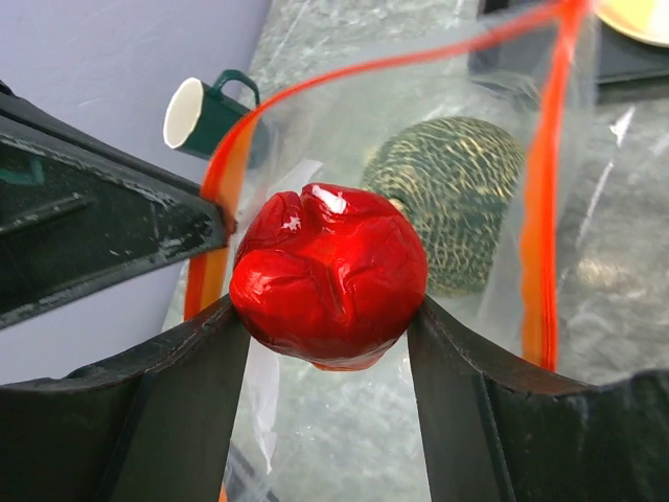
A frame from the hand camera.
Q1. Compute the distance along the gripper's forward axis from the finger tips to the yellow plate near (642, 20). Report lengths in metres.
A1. 0.207 metres

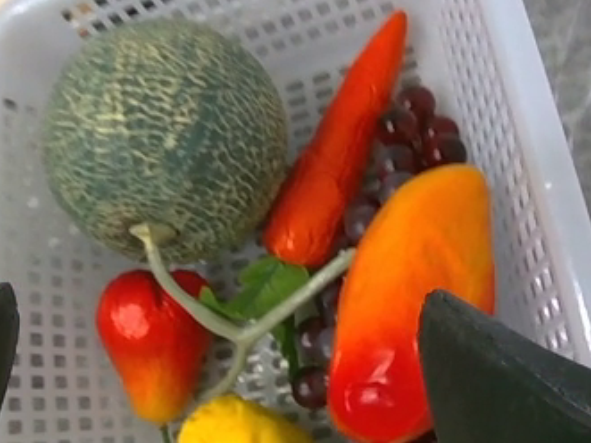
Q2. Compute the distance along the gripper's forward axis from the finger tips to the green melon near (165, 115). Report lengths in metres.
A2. 0.137 metres

